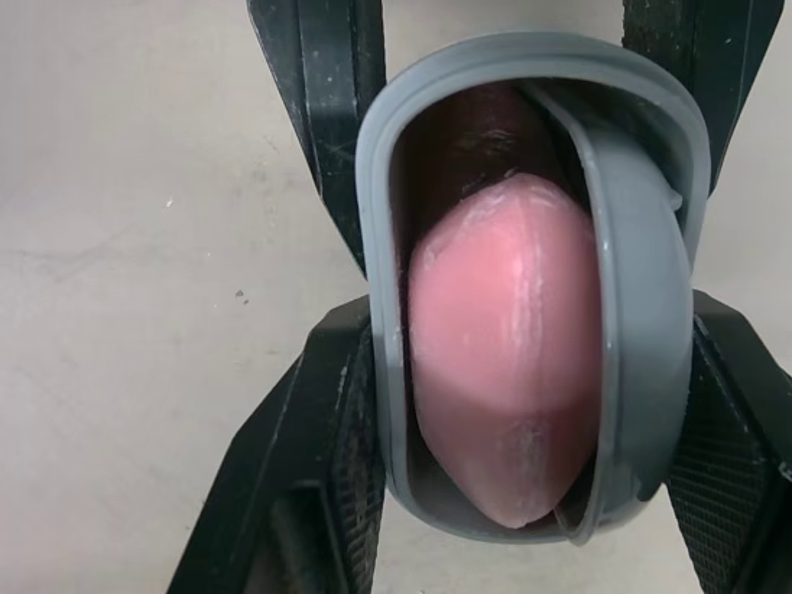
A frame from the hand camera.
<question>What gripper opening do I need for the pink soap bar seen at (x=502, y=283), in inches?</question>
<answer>0.8 inches</answer>
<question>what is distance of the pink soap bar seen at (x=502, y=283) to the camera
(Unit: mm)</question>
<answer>59 millimeters</answer>
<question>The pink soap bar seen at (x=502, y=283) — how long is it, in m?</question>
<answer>0.041 meters</answer>
